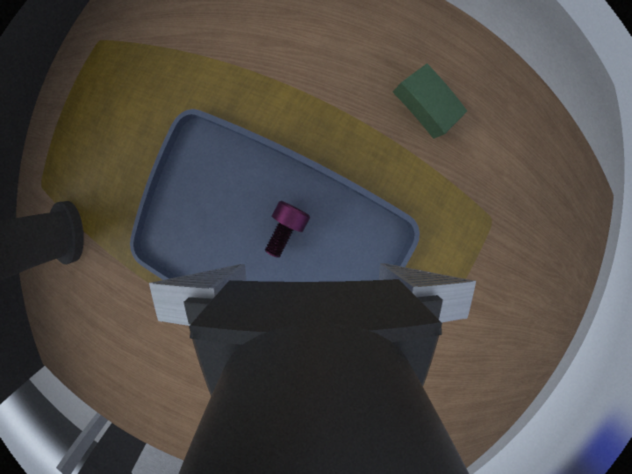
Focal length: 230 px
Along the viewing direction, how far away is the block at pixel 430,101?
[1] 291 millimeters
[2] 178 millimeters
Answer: [2] 178 millimeters
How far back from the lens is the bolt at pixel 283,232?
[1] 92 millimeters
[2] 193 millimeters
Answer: [2] 193 millimeters
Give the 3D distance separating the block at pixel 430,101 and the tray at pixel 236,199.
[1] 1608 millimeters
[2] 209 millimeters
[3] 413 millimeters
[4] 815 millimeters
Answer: [2] 209 millimeters
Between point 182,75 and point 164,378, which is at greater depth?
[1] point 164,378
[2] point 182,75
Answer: [1] point 164,378
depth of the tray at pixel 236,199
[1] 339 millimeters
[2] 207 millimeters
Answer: [2] 207 millimeters
